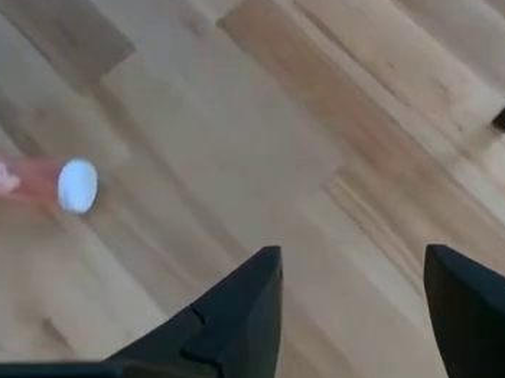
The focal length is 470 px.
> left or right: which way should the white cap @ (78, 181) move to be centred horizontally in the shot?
right
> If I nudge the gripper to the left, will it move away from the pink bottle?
No.
